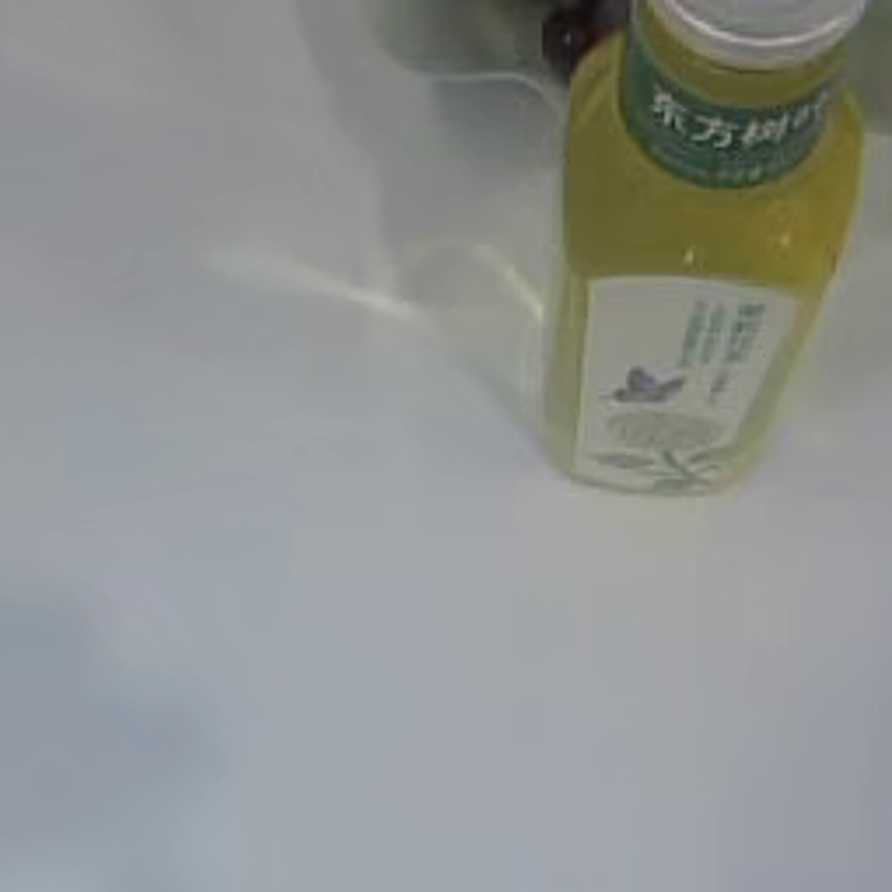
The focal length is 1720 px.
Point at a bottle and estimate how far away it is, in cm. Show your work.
Pixel: (711, 180)
Edge pixels: (566, 180), (851, 210)
Apparent size = sqrt((851 - 566)**2 + (210 - 180)**2) = 287 px
True size ~ 5.8 cm
Distance from the camera = focal length * true size / apparent size = 1720 * 5.8 / 287 = 34.8 cm
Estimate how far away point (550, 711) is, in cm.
45.7
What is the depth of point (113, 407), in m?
0.475
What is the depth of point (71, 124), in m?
0.495
